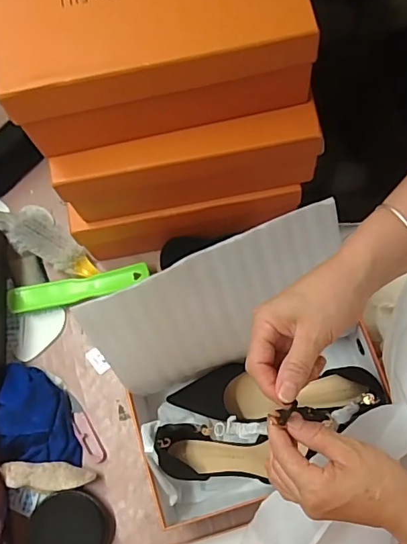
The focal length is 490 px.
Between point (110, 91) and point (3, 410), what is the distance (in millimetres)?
376

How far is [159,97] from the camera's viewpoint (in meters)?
0.506

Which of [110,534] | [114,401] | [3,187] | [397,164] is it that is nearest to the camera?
[110,534]

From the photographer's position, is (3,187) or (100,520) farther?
(3,187)

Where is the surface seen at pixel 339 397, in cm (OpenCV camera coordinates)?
(16.5, 15.2, 56.0)

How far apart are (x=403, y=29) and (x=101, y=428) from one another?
34.40 inches

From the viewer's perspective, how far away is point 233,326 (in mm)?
523

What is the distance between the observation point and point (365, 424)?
462 mm

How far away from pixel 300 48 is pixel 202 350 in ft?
0.998

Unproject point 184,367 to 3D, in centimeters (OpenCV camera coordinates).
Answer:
(-2.1, 11.0, 54.5)

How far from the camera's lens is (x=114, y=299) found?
46.6 centimetres

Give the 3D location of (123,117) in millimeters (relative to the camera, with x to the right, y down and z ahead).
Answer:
(-76, -146, 523)

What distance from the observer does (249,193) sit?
0.620 m

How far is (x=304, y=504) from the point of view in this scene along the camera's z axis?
0.338 m

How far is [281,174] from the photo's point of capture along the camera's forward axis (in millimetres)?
595

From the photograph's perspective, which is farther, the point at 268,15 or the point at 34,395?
the point at 34,395

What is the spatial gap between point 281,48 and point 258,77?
3.5cm

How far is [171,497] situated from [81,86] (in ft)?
1.382

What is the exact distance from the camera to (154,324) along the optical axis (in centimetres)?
49.4

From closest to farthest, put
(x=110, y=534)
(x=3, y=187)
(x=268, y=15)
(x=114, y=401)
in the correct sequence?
(x=268, y=15)
(x=110, y=534)
(x=114, y=401)
(x=3, y=187)

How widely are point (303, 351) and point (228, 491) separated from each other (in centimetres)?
30.6

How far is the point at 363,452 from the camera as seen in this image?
34.3cm

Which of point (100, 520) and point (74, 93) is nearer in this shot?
point (74, 93)
